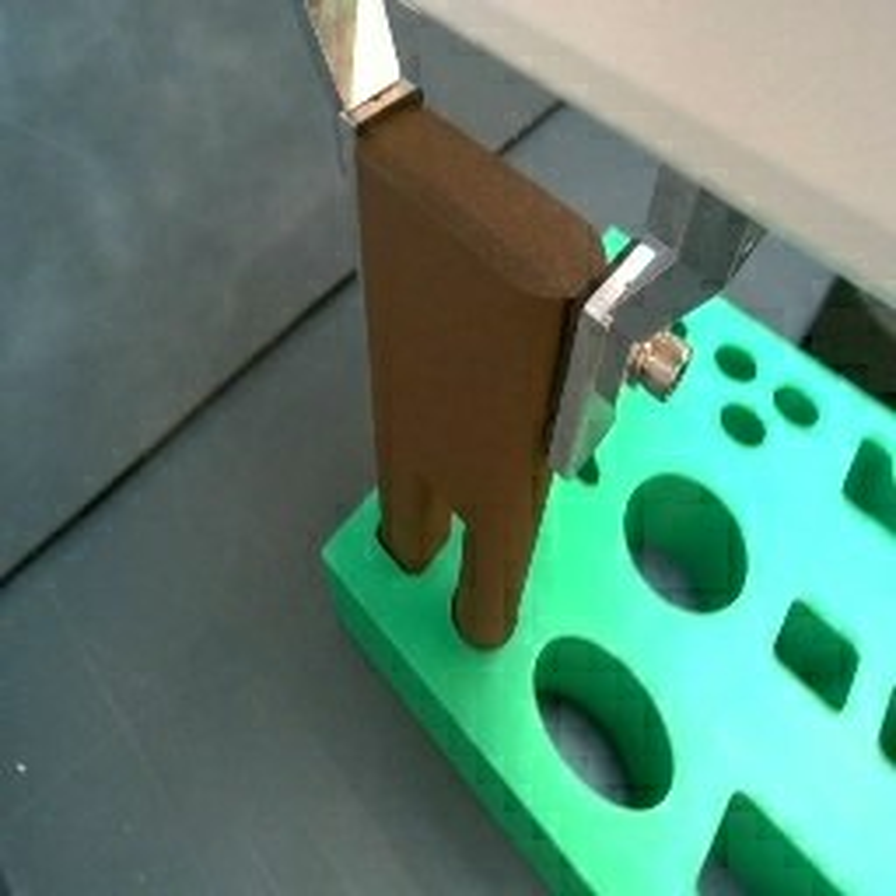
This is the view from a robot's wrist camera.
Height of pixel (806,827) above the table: 4.9 cm
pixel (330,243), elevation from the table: 1.7 cm
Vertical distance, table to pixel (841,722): 4.9 cm
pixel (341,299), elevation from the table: 0.0 cm
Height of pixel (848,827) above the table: 4.9 cm
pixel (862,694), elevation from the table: 4.9 cm
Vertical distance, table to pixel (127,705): 0.0 cm
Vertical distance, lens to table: 25.3 cm
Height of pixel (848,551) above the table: 4.9 cm
